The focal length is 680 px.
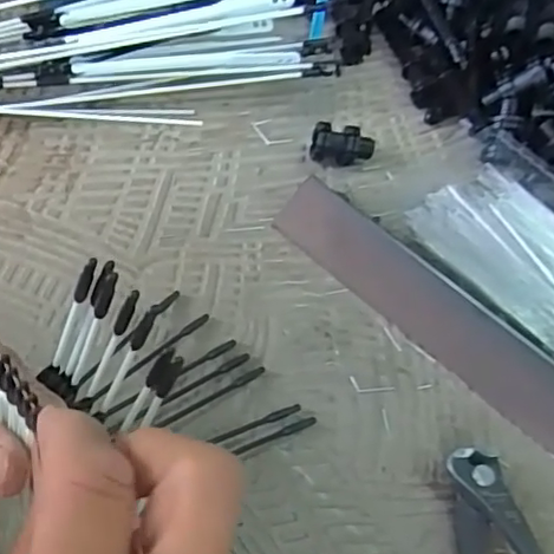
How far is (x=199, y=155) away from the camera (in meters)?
0.437

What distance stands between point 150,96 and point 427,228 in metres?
0.190

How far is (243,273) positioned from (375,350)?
84 mm

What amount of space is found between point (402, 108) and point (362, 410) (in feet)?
0.802

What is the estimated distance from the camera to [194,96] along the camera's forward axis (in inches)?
18.47

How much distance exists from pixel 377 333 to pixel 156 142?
18.2 cm

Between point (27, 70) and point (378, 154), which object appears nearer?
point (27, 70)

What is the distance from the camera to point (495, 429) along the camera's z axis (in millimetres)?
366

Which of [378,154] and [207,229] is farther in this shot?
[378,154]

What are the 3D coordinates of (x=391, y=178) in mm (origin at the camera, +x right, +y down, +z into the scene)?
(69, -59, 464)

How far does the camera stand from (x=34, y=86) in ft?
1.362

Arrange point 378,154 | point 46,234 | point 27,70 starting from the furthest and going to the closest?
point 378,154 → point 27,70 → point 46,234

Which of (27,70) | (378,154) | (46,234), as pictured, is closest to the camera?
(46,234)

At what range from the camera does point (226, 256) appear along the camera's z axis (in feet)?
1.289

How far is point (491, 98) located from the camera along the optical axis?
0.496 m

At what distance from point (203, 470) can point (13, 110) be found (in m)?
0.341

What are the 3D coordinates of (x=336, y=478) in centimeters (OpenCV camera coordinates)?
(2.8, 9.8, 32.5)

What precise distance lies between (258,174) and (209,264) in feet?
0.266

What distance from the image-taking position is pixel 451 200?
1.483 ft

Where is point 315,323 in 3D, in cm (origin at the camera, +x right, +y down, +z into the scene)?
(2.0, 2.7, 38.0)

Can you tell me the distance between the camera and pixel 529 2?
0.503m

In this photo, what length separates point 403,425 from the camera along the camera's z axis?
354mm
